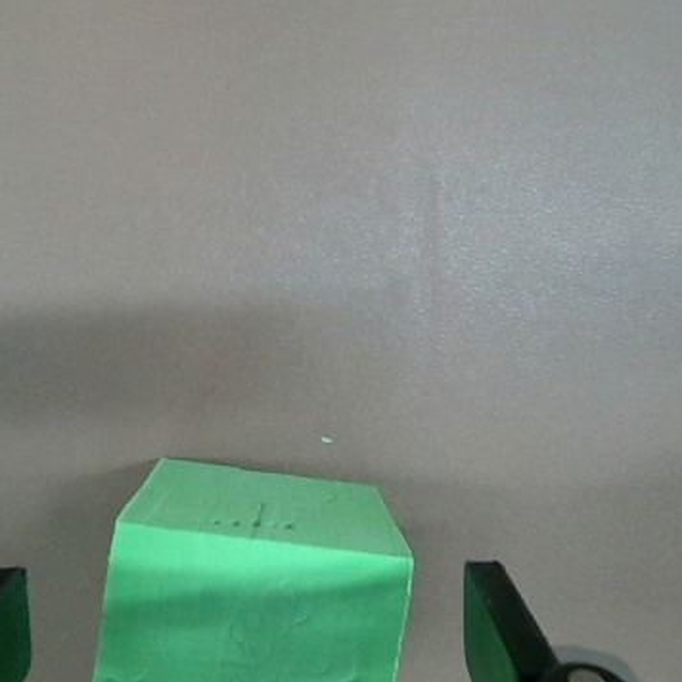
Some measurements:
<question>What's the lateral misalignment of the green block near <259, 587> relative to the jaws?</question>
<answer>Best guess: 4 millimeters to the right.</answer>
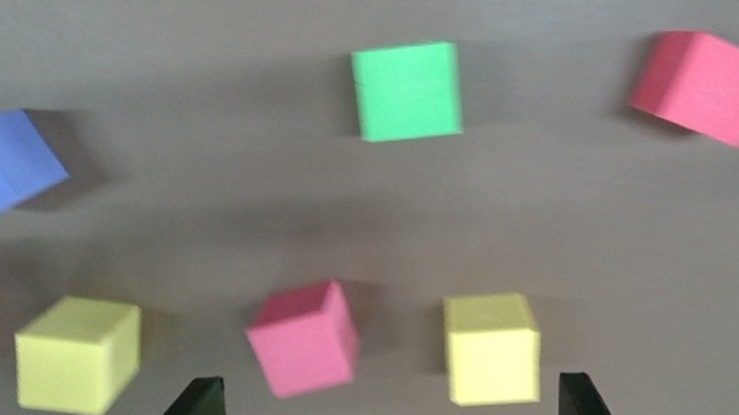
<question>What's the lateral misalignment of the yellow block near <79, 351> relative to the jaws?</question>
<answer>Best guess: 243 millimeters to the left.</answer>
